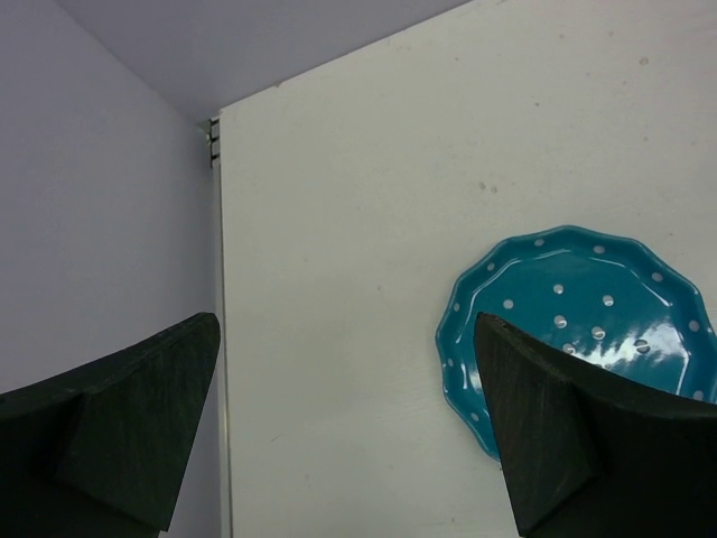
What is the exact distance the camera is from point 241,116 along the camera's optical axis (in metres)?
0.563

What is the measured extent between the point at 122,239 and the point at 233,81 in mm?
248

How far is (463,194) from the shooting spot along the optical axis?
0.417m

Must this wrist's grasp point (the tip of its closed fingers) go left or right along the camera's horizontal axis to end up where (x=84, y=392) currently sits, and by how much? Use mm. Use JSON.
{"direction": "left", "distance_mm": 46}

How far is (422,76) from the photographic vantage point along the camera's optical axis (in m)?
0.476

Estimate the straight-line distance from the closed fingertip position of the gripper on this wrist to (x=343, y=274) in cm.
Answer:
28.9

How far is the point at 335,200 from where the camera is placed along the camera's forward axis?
46.8 centimetres

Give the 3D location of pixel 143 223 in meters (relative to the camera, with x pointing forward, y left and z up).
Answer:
(0.461, 0.230, 0.054)

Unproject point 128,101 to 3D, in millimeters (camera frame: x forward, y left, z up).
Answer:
(485, 261, 194)

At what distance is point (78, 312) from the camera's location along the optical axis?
0.365 meters

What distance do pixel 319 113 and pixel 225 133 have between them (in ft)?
0.447

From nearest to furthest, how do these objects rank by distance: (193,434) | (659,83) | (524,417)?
(524,417), (193,434), (659,83)

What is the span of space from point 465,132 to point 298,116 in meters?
0.207

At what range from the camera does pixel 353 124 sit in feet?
1.611

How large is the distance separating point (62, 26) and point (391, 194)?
14.28 inches

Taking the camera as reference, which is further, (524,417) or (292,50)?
(292,50)

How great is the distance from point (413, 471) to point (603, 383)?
0.306m

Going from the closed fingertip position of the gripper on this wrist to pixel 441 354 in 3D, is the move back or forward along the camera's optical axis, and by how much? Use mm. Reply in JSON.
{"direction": "forward", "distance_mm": 208}

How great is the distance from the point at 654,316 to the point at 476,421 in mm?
152

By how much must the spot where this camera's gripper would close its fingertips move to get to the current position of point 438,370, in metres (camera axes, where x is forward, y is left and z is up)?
(0.225, -0.072, -0.065)

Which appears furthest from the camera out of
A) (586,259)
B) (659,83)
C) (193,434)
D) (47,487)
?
(659,83)

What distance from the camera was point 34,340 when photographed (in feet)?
1.069

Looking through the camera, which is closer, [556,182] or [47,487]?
[47,487]

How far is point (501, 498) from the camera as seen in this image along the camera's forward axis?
0.328m

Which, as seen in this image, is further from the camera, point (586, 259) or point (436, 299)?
point (436, 299)

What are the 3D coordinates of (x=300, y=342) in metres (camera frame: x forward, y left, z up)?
(0.432, 0.060, -0.067)

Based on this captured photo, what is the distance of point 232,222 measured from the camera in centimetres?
51.3
